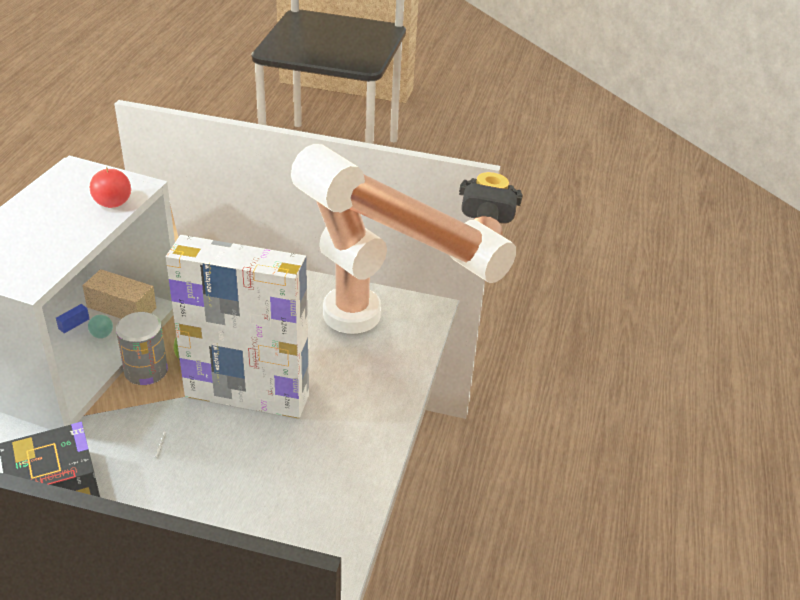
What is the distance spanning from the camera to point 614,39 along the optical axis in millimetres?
3896

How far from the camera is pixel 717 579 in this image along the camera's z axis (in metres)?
2.16

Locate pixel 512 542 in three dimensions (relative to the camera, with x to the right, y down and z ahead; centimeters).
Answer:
(26.2, 56.6, 221.7)

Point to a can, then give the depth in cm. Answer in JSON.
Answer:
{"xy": [142, 348], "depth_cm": 158.0}

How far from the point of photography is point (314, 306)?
1822 mm

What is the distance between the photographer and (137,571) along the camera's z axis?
115.8cm

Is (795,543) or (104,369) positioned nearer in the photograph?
(104,369)

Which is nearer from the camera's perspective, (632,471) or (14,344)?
(14,344)

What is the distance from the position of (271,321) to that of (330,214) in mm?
229

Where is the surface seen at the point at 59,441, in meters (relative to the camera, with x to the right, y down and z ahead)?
(-0.516, 0.214, 1.441)

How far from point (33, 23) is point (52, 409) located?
129.27 inches

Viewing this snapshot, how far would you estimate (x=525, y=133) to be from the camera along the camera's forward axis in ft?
12.15

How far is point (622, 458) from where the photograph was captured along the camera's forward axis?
243.3 centimetres

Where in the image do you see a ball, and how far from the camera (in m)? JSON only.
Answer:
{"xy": [100, 326], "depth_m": 1.673}

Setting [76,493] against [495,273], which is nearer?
[76,493]

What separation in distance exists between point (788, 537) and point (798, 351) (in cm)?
70.8

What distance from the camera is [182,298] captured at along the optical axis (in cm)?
147.6

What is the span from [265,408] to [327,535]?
0.27m

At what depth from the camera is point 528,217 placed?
325.8 cm
